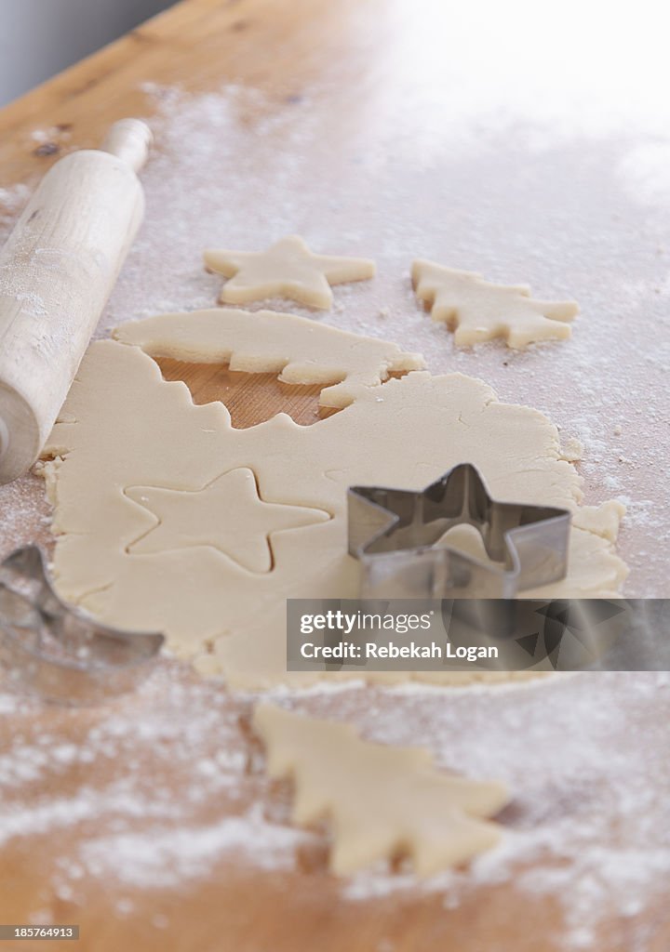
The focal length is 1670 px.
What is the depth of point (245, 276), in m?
0.775
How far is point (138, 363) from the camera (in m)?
0.714
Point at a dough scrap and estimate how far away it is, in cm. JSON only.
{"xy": [283, 473], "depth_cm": 64.8}
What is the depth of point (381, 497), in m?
0.600
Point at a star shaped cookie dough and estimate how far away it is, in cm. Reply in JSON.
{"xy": [220, 520], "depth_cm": 62.5}
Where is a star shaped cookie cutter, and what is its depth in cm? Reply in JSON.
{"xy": [445, 567], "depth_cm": 57.5}
